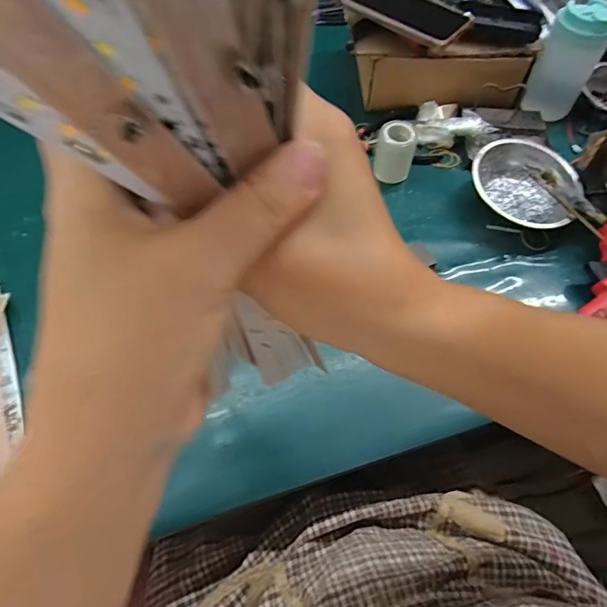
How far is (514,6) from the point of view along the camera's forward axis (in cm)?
59.2

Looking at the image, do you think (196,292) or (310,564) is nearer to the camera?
(196,292)

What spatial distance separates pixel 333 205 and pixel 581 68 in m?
0.615

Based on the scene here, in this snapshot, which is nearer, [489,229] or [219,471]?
[219,471]

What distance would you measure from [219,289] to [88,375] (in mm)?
42

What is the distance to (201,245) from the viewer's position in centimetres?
13.2

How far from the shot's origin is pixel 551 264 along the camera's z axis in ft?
1.651

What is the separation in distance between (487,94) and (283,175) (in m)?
0.561

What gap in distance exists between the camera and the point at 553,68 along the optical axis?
0.585 metres

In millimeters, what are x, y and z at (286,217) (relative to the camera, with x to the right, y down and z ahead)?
(-5, -27, 139)

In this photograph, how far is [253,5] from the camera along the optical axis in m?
0.103

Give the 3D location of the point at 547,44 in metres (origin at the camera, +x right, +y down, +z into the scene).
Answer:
(0.321, -0.340, 0.566)

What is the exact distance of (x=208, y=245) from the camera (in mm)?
132

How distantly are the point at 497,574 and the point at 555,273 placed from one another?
0.311 meters

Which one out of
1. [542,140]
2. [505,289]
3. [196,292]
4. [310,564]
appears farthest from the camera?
[542,140]

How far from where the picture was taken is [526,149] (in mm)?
546

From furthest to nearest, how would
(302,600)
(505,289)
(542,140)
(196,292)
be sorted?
(542,140), (505,289), (302,600), (196,292)

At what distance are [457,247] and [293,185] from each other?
42.8cm

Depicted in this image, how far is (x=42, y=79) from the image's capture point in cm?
9.6

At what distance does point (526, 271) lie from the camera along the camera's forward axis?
1.624 ft

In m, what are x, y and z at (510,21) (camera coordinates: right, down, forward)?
(0.275, -0.375, 0.571)

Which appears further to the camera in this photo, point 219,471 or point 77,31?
point 219,471
